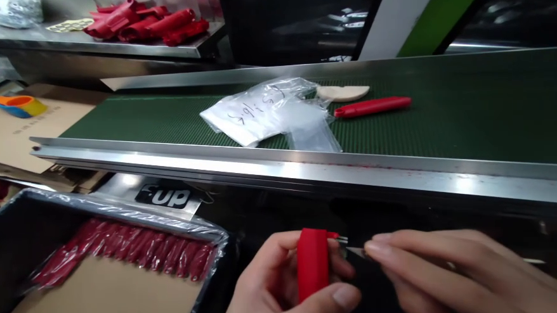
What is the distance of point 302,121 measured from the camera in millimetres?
387

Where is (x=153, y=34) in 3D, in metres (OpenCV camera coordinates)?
(-0.253, -0.324, 0.415)

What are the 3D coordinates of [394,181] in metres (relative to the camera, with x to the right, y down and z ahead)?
(0.154, 0.045, 0.277)

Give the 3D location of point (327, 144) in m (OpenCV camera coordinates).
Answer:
(0.081, -0.026, 0.348)

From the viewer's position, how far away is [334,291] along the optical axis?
0.11 meters

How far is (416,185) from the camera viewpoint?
0.886 feet

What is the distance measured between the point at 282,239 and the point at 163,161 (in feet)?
1.12

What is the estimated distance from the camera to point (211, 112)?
17.25 inches

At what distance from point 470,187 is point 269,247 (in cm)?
27.5

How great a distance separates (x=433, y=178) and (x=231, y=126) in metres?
0.34

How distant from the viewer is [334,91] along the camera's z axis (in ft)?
1.37

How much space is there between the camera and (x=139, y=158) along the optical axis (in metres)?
0.40

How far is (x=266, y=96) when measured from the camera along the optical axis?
43.3 cm

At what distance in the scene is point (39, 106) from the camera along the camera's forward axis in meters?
0.70

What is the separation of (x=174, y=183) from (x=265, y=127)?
417mm

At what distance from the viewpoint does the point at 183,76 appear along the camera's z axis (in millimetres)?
615
